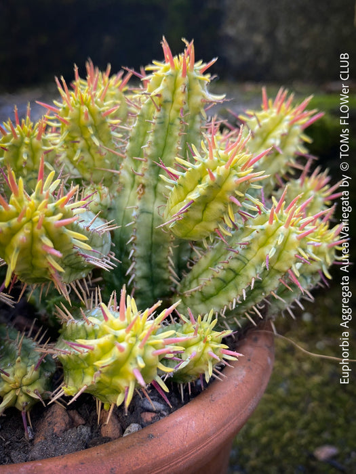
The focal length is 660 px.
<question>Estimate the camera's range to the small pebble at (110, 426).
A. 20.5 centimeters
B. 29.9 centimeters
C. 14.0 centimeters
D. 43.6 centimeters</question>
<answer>B.</answer>
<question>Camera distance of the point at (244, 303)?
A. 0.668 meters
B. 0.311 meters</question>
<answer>B.</answer>
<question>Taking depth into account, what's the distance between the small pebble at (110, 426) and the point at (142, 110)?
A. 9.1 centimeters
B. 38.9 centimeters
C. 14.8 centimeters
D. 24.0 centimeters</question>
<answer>C.</answer>
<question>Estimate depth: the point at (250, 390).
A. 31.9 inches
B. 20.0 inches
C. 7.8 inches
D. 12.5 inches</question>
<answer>D.</answer>
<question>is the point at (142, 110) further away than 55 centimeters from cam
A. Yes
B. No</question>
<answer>B.</answer>
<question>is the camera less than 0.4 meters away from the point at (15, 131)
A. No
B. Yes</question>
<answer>B.</answer>
